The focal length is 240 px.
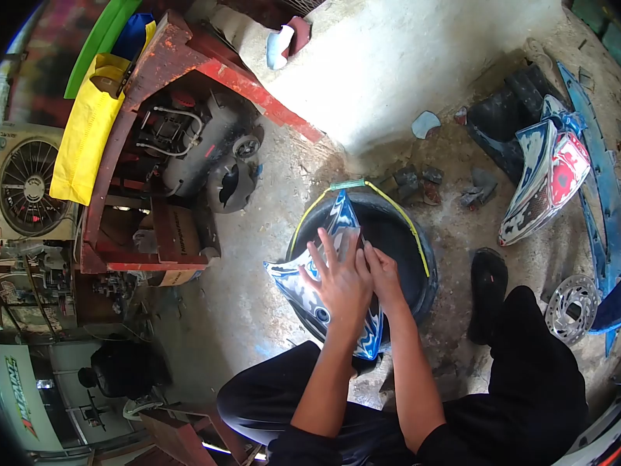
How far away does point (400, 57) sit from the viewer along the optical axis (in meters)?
0.376

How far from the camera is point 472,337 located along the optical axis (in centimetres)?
51.3

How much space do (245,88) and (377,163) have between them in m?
0.441

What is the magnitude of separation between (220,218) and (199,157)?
1.070ft

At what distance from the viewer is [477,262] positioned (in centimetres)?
51.0

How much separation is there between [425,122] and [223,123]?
0.703 meters

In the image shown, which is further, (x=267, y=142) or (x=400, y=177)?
(x=267, y=142)

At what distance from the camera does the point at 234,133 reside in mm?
857

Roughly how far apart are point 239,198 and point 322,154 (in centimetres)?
35.9

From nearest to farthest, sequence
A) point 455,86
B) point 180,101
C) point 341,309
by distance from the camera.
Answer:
point 341,309 < point 455,86 < point 180,101

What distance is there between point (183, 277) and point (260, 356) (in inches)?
20.01

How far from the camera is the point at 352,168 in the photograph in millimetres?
738

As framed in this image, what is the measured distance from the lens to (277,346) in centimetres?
89.0

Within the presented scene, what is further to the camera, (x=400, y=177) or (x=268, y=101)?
(x=400, y=177)

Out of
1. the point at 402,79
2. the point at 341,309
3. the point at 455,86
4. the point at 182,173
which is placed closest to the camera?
the point at 341,309

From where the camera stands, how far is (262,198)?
95.4cm

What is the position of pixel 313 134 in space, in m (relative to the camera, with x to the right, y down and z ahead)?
(0.007, -0.312, 0.715)

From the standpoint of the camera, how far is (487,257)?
493 mm

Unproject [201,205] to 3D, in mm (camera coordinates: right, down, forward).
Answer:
(-586, -150, 1183)

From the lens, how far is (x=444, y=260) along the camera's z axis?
1.921 feet

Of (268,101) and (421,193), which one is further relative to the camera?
(421,193)

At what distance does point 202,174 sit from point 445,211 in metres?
0.936

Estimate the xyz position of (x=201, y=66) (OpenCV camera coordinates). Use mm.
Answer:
(-226, -339, 363)
